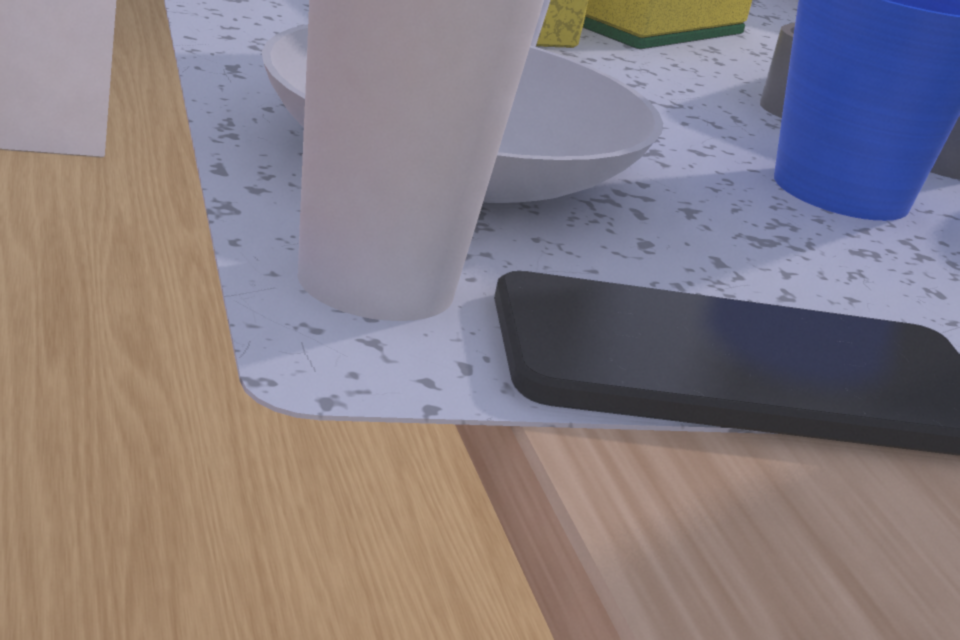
Q: what depth is the spot at 870,322 at
Use inches.
A: It's 17.4 inches away.
Q: Straight-line distance, the spot at 848,415 to the phone at 729,362? Use inches.
A: It's about 1.4 inches.
Q: camera distance: the phone at 729,362 less than the spot at 112,165? Write 1 for yes and 0 for no.
A: 1
Q: Need depth of the spot at 301,78 from the camera. Use inches.
A: That's 20.6 inches.
Q: Give the depth of the spot at 929,397 relative to the camera. Use inches.
A: 15.8 inches or so.
